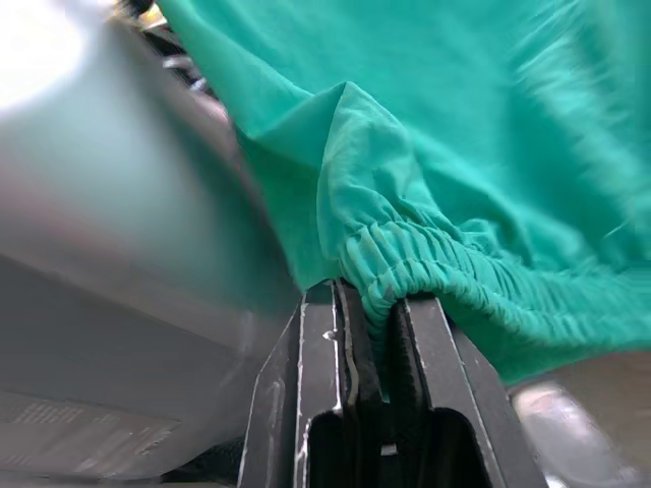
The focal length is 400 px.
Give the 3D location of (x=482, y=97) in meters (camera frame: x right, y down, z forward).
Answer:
(0.067, -0.061, 0.169)

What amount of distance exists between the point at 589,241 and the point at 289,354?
11.9cm

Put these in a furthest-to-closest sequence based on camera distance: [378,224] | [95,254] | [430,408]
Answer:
1. [95,254]
2. [378,224]
3. [430,408]

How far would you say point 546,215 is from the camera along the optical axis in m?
0.140

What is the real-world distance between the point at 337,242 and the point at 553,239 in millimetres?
82

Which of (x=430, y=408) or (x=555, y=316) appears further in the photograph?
(x=555, y=316)

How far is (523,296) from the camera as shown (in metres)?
0.103

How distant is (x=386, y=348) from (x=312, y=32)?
131mm

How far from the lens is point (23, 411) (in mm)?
143

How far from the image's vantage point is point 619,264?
130mm

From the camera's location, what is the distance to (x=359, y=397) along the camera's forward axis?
6.1cm

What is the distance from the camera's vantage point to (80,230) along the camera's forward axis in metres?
0.116

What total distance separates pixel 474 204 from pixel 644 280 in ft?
0.194

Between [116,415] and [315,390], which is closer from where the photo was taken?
[315,390]

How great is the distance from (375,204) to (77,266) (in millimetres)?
90

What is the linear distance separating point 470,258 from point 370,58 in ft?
0.337

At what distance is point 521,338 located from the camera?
0.096 m

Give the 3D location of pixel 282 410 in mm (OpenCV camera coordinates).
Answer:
(-7, 26, 60)

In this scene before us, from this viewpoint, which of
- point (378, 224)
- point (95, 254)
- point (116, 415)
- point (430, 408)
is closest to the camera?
point (430, 408)

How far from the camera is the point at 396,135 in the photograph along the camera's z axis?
11.3 cm

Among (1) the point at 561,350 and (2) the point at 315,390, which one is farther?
(1) the point at 561,350

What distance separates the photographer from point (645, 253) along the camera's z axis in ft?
0.422

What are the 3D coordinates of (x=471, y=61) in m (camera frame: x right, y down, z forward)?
(0.064, -0.079, 0.173)
